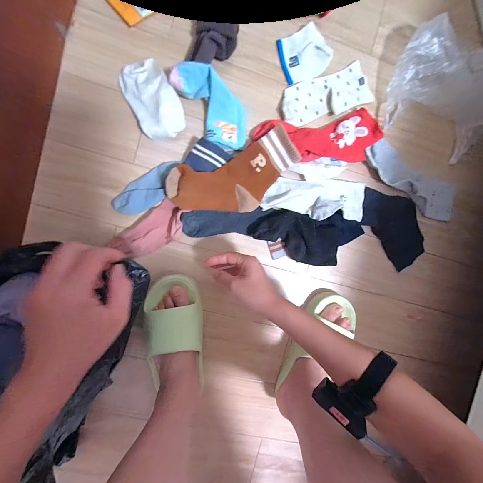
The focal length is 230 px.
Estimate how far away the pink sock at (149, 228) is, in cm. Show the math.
Opposite edges: (123, 253), (181, 211)
True size ≈ 13.8 cm
Size in the image = √((181 - 123)² + (253 - 211)²) = 72 px
Distance = focal length · true size / size in the image = 230 · 13.8 / 72 = 44.1 cm
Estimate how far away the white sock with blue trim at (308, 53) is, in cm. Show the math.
Opposite edges: (284, 75), (332, 49)
True size ≈ 11.1 cm
Size in the image = √((332 - 284)² + (75 - 49)²) = 55 px
Distance = focal length · true size / size in the image = 230 · 11.1 / 55 = 46.4 cm
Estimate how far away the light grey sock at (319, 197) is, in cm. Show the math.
Opposite edges: (263, 197), (363, 202)
True size ≈ 20.3 cm
Size in the image = √((363 - 263)² + (202 - 197)²) = 100 px
Distance = focal length · true size / size in the image = 230 · 20.3 / 100 = 46.7 cm
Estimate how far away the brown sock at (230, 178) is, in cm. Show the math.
Opposite edges: (174, 204), (299, 153)
True size ≈ 26.2 cm
Size in the image = √((299 - 174)² + (204 - 153)²) = 135 px
Distance = focal length · true size / size in the image = 230 · 26.2 / 135 = 44.6 cm
